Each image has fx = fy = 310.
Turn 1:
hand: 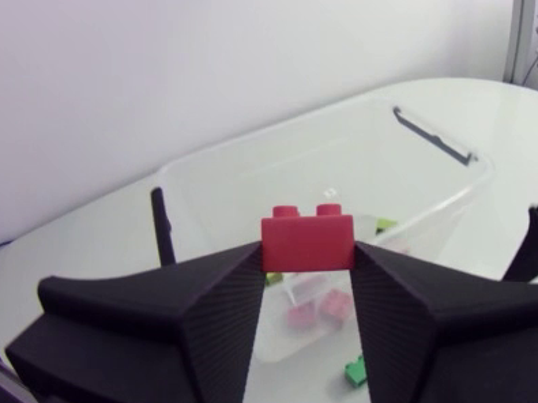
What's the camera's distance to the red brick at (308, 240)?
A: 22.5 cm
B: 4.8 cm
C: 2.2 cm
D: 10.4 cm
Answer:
D
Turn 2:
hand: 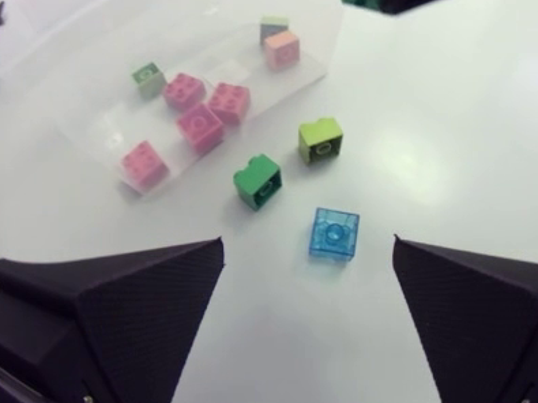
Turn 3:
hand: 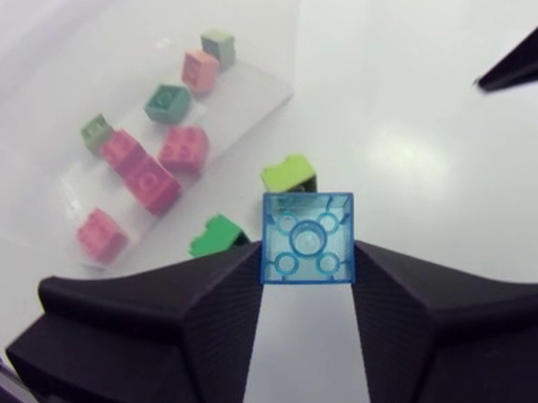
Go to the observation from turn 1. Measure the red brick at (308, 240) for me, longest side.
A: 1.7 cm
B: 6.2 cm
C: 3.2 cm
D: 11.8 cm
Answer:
C
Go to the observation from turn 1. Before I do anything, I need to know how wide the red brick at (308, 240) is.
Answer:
1.9 cm.
